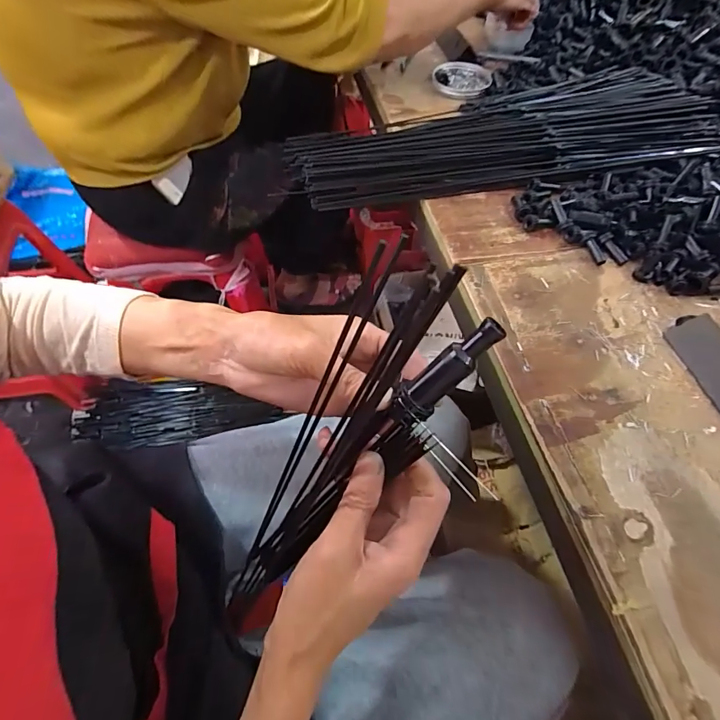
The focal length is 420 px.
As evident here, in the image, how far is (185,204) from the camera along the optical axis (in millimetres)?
735

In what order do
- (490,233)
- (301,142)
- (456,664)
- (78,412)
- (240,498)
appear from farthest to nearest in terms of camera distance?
(78,412) > (301,142) > (490,233) > (240,498) > (456,664)

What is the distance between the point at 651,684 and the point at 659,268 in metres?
0.365

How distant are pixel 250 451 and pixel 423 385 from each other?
0.250m

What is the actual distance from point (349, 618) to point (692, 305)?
0.444 metres

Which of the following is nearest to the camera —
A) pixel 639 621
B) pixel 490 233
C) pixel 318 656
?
pixel 318 656

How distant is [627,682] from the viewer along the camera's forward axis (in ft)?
2.114

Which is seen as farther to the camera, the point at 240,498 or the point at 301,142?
the point at 301,142

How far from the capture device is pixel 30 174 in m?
1.484

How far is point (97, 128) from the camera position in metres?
0.596

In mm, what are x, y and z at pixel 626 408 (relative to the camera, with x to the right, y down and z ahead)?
(231, 42, 361)

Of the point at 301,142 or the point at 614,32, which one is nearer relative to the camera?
the point at 301,142

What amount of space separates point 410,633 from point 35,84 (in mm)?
787

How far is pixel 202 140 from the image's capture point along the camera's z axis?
0.678m

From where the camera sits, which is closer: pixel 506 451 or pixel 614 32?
pixel 614 32

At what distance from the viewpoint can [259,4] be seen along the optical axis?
496mm

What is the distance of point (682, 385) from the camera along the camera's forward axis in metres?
0.375

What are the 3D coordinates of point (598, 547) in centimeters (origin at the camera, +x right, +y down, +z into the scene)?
(17.3, 13.5, 30.1)

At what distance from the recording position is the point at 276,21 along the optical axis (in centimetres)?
51.0

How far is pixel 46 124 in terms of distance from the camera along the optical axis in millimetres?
593

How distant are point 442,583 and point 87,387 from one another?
1037mm

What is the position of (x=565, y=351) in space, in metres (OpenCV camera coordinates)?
(0.194, -0.008, 0.393)

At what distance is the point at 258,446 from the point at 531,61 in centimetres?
70.2
